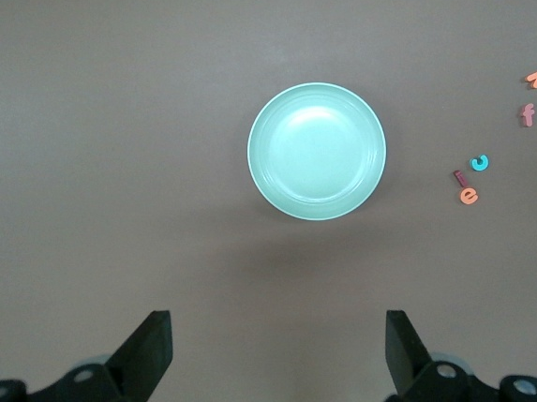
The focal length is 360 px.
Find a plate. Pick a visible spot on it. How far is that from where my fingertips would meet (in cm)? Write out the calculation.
Where the fingertips would meet: pixel (280, 318), depth ≈ 16.4 cm
Plate: pixel (317, 140), depth ≈ 53.3 cm
Forward = object depth − fingertip depth = 53.3 − 16.4 = 36.9 cm
Right of the fingertips ≈ 3.1 cm
Down from the fingertips ≈ -12.2 cm
Total distance = √(forward² + right² + down²) = √(36.9² + 3.1² + (-12.2)²) = 39.0 cm
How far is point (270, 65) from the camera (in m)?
0.519
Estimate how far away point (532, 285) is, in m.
0.581
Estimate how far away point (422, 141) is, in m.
0.542
